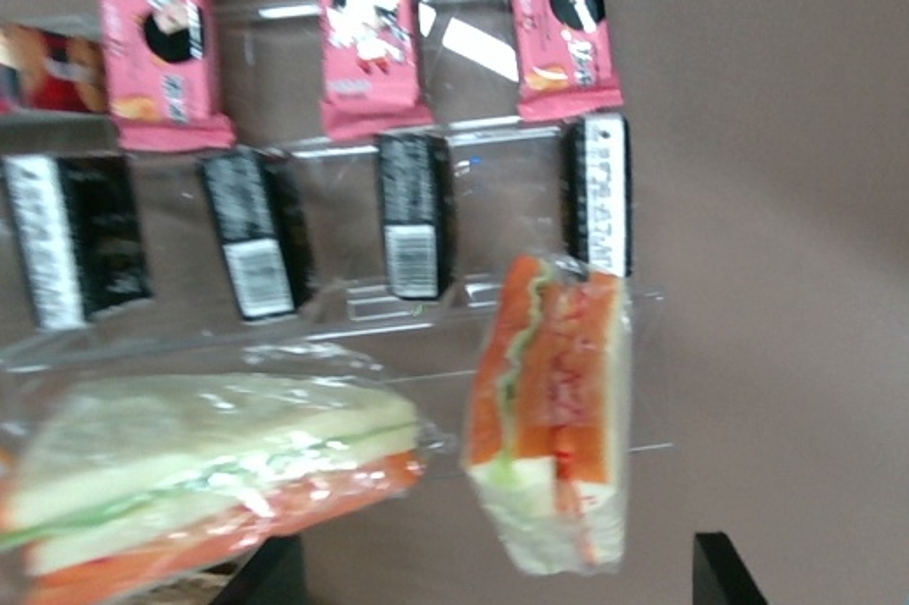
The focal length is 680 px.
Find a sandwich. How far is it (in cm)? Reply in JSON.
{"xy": [549, 403], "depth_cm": 22.1}
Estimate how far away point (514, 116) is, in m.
0.425
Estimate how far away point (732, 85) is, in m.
0.436
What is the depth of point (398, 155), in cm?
28.9
